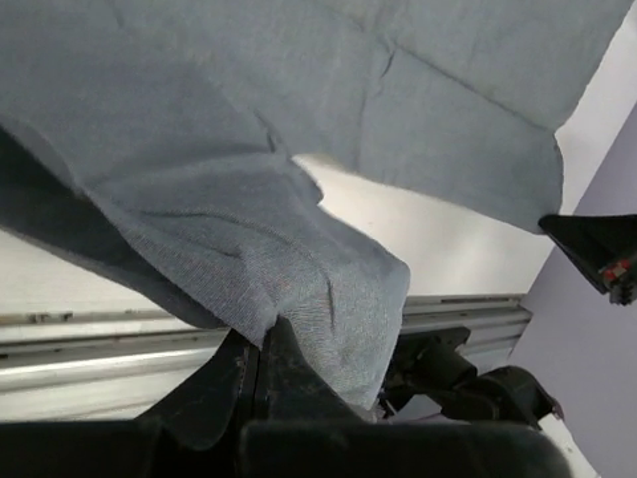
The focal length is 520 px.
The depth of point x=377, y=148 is 41 cm.
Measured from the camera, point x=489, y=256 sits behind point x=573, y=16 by 14 cm.
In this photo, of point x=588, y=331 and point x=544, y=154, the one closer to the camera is point x=544, y=154.
